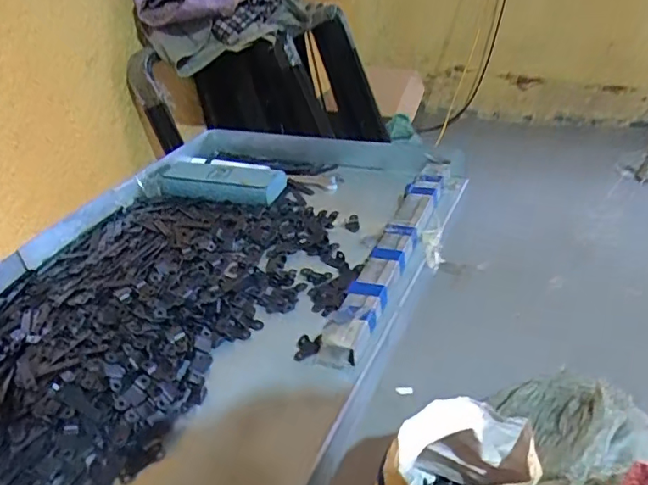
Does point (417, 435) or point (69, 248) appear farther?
point (417, 435)

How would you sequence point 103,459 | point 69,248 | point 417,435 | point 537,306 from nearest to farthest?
point 103,459 → point 69,248 → point 417,435 → point 537,306

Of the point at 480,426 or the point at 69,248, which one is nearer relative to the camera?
the point at 69,248

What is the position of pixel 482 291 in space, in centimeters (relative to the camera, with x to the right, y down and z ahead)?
(51.2, 15.8, 173.7)

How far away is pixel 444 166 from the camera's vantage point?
658mm

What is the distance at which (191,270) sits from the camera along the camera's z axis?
55.0 centimetres

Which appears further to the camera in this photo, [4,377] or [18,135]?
[18,135]

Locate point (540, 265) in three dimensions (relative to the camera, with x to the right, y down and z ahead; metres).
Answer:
(0.698, 0.075, 1.731)

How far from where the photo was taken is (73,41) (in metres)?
1.327

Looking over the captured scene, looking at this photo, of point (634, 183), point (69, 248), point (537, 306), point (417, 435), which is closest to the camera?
point (69, 248)

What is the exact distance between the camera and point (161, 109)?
149.2 centimetres

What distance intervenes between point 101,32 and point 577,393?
1451mm

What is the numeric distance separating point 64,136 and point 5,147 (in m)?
0.158

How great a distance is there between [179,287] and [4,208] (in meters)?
0.995

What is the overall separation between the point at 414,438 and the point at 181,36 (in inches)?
45.05

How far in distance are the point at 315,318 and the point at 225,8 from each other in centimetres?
114.8

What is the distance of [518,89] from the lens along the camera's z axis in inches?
100.82

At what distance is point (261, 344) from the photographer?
46.6cm

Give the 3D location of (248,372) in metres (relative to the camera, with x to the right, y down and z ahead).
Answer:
(-0.062, 0.107, 0.441)

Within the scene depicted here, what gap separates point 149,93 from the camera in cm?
147.6

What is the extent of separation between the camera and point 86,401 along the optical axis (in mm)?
413

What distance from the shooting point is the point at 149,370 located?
43.4cm

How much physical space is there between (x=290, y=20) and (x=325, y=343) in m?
1.309
